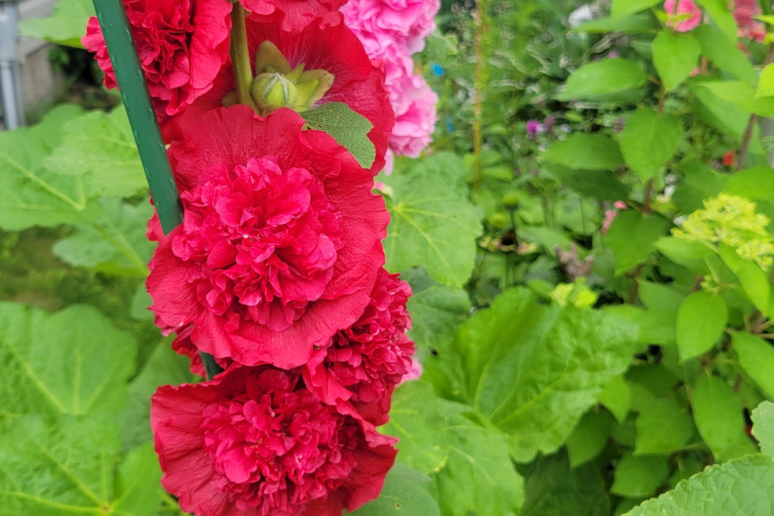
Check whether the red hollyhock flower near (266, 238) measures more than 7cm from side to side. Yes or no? Yes
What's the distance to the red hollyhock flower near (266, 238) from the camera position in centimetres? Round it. The photo places the red hollyhock flower near (266, 238) at a depth of 46cm.
